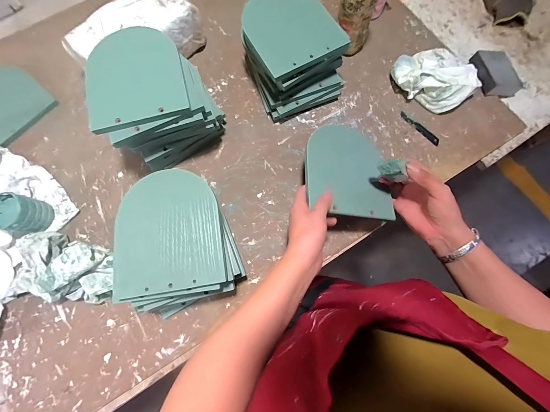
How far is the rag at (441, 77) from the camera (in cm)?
51.3
